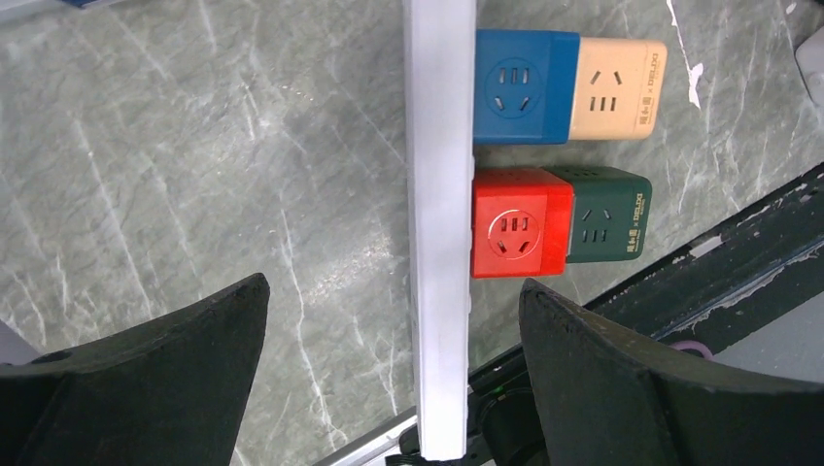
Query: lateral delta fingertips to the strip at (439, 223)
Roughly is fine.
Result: Right 21 millimeters.
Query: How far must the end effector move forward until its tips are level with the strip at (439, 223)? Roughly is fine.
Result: Approx. 67 millimeters.
